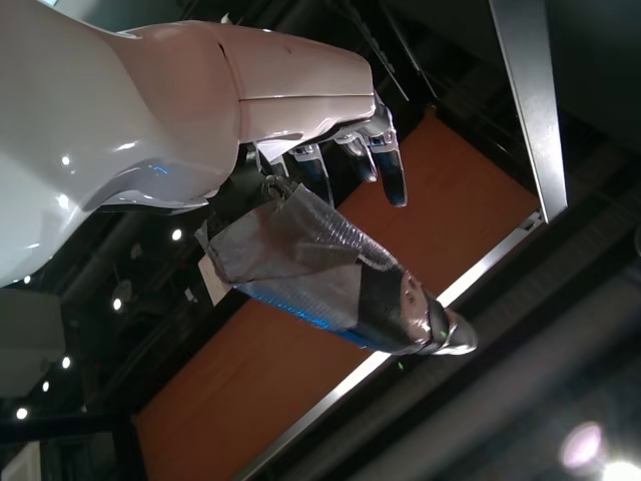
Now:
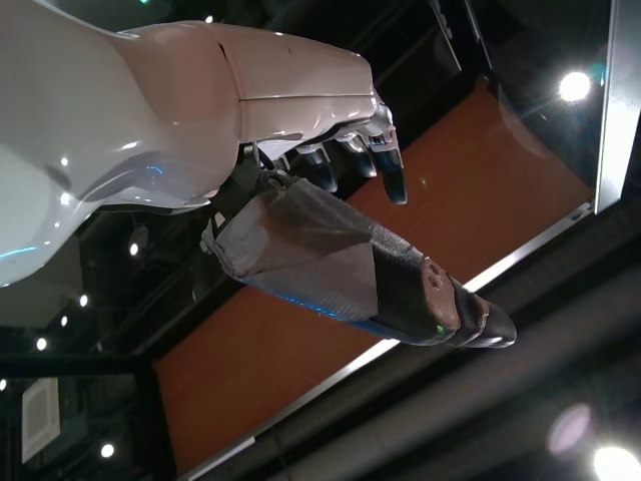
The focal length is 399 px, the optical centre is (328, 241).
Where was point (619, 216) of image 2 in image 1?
[592, 229]
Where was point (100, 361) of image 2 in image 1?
[78, 419]
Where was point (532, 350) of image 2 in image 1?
[527, 369]
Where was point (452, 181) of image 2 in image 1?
[412, 205]
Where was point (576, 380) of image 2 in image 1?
[574, 396]
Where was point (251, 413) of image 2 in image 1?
[235, 458]
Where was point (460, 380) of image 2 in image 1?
[459, 408]
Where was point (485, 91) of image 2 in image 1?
[434, 118]
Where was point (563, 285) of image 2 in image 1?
[548, 300]
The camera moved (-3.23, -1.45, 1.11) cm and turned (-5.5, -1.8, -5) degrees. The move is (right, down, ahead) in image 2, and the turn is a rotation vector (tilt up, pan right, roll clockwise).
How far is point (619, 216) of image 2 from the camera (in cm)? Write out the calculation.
Same point in image 1: (592, 229)
Lens distortion: small
With the camera's turn undone = (592, 229) rotated by (5.5, 1.8, 5) degrees = (613, 214)
Disparity in x = 613 - 619 = -6 px, too small to triangulate
Estimated depth ≈ 249.8 cm
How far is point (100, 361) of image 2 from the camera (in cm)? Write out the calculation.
Same point in image 1: (78, 419)
Lens distortion: small
With the camera's turn undone = (78, 419) rotated by (5.5, 1.8, 5) degrees = (91, 352)
Disparity in x = 91 - 100 = -9 px, too small to triangulate
Estimated depth ≈ 84.3 cm
